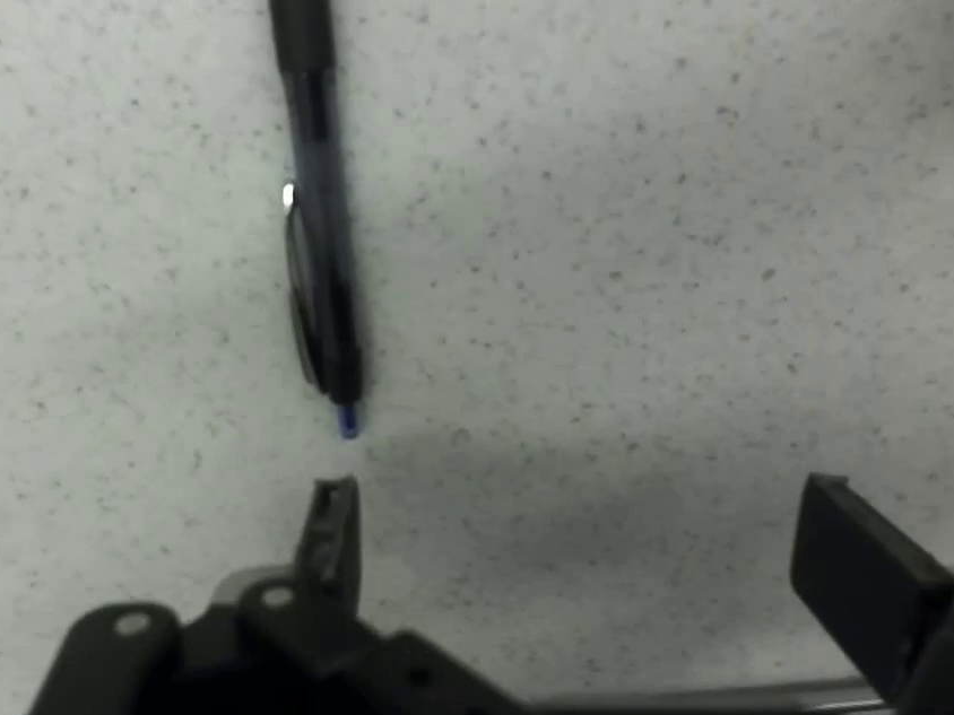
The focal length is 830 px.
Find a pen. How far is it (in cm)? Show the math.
Location: (323, 215)
Edges: (286, 221), (348, 215)
Size in pixels = √((348 − 286)² + (221 − 215)²) = 62 px
True size ≈ 1.4 cm
Depth = focal length × true size / size in pixels = 830 × 1.4 / 62 = 18.7 cm
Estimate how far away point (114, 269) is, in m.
0.186
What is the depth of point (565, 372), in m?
0.198
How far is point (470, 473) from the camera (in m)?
0.209
